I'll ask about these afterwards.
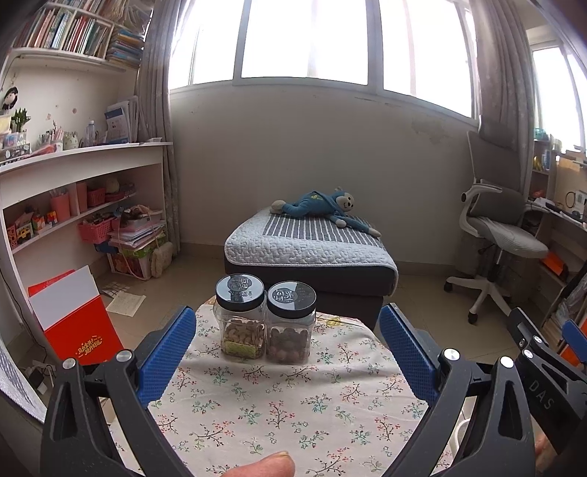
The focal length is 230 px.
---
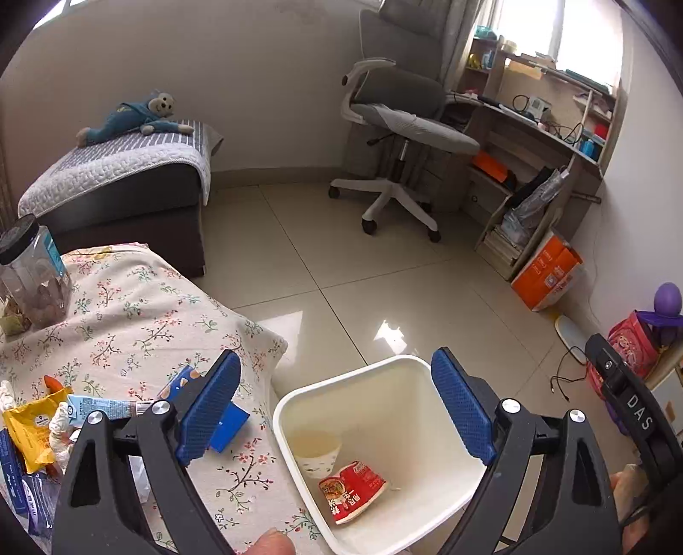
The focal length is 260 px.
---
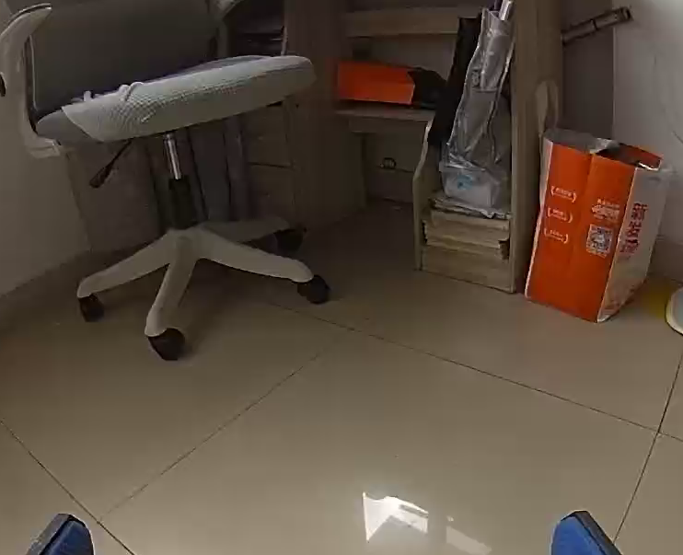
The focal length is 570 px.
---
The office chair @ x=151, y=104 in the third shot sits 81 centimetres from the camera.
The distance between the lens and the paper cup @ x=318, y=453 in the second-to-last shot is 38 centimetres.
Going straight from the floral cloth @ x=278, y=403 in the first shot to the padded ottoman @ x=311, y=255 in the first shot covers 44 centimetres.
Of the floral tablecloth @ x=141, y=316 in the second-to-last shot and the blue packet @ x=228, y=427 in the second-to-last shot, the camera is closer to the blue packet.
